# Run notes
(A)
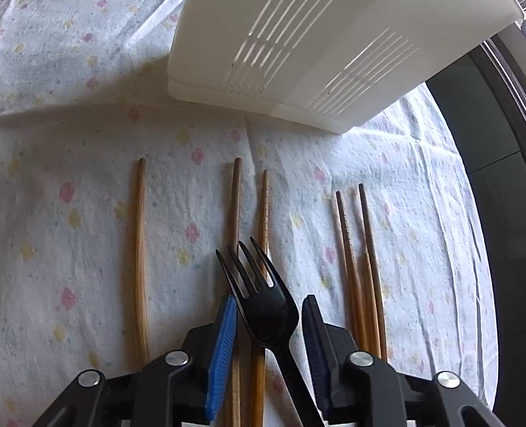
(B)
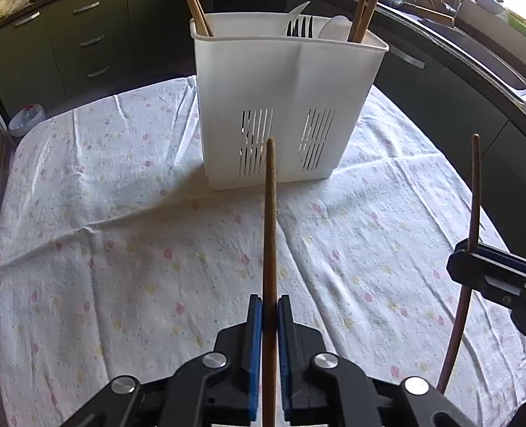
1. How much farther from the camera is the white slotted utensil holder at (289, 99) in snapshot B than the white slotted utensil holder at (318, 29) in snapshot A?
9.9 centimeters.
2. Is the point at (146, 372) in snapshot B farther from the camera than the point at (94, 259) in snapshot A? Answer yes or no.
Yes.
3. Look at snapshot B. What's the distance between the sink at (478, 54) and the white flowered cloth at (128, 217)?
112.3 centimeters.
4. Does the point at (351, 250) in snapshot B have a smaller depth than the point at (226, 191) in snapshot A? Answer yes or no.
No.
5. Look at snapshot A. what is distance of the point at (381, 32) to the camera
10.9 centimeters.
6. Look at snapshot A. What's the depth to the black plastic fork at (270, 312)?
13.1 centimeters.
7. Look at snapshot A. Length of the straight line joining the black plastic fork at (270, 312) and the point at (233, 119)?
11.3 centimeters.
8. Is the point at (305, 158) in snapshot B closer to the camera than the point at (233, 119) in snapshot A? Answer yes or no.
No.
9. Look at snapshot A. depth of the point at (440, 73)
50.4 centimeters.
